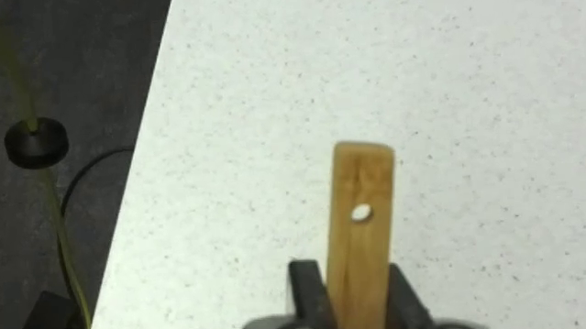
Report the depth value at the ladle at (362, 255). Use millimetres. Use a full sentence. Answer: The camera is separated from the ladle at (362, 255) by 148 mm.
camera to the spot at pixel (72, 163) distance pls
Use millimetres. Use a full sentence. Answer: The spot at pixel (72, 163) has a depth from the camera of 1320 mm.
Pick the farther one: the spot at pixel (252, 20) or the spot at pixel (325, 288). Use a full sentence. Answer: Of the spot at pixel (252, 20) and the spot at pixel (325, 288), the one with the larger depth is the spot at pixel (252, 20).
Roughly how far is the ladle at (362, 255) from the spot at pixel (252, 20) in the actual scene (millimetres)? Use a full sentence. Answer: Going straight from the ladle at (362, 255) to the spot at pixel (252, 20) covers 314 mm.
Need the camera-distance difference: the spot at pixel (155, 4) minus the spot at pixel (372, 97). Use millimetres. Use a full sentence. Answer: The extra depth of the spot at pixel (155, 4) over the spot at pixel (372, 97) is 1106 mm.
